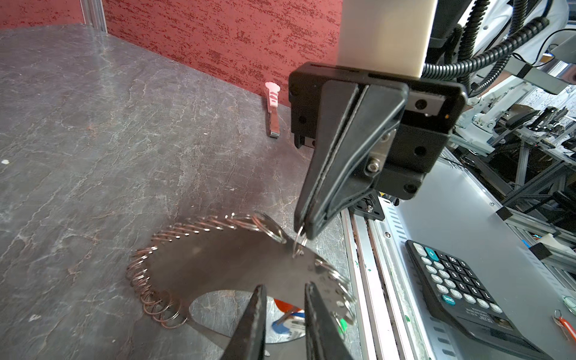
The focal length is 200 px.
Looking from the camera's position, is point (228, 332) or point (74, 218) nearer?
point (228, 332)

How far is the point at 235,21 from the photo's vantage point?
558 millimetres

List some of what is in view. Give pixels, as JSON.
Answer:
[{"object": "red-tagged key", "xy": [285, 303]}, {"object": "keyring", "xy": [227, 224]}, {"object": "loose orange-red tag", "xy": [564, 324]}]

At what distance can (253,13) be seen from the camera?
0.543 metres

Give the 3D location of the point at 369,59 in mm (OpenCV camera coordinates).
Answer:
(50, -67, 122)

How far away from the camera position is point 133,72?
17.56 inches

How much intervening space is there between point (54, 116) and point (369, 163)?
424 mm

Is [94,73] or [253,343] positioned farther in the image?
[94,73]

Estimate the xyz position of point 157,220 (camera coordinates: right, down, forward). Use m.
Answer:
(-0.148, 0.046, 0.236)

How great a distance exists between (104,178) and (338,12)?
60.8 centimetres

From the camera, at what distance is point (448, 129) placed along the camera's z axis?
0.378ft

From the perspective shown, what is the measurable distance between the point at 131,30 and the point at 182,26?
6.39 inches

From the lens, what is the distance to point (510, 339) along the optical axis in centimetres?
24.0

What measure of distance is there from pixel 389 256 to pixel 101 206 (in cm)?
38.7

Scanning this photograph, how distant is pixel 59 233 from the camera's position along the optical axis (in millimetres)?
194

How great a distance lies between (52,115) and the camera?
0.950ft

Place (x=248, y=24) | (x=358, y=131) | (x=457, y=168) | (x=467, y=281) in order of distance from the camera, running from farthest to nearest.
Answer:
(x=457, y=168) → (x=248, y=24) → (x=467, y=281) → (x=358, y=131)

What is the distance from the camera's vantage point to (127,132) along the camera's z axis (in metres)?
0.315
